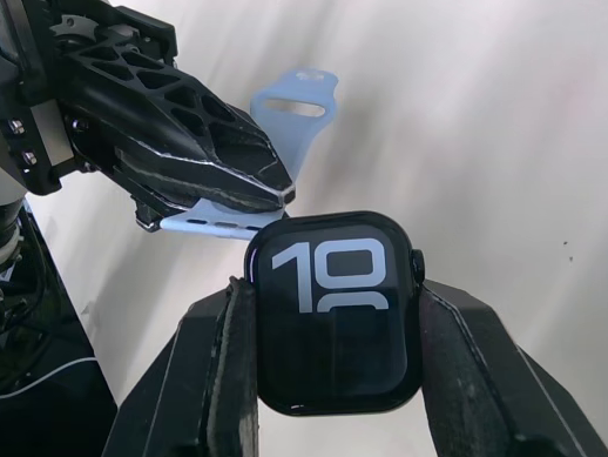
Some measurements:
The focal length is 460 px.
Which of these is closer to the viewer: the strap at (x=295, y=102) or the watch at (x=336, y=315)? The watch
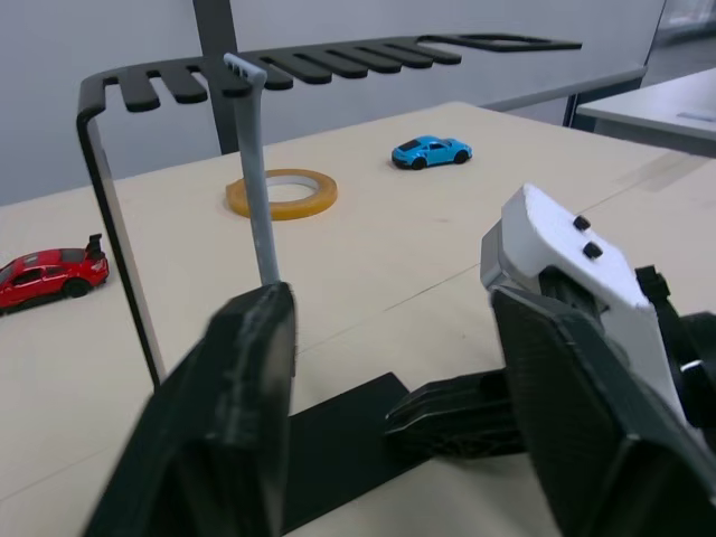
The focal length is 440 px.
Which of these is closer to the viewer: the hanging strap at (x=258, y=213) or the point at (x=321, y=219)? The hanging strap at (x=258, y=213)
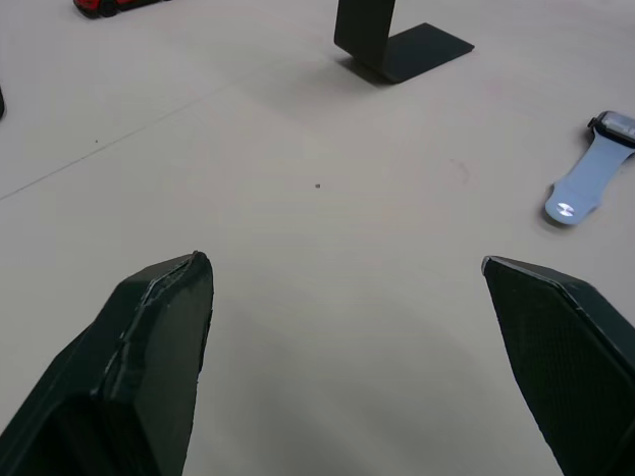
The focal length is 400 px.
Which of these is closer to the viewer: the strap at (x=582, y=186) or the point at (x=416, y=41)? The strap at (x=582, y=186)
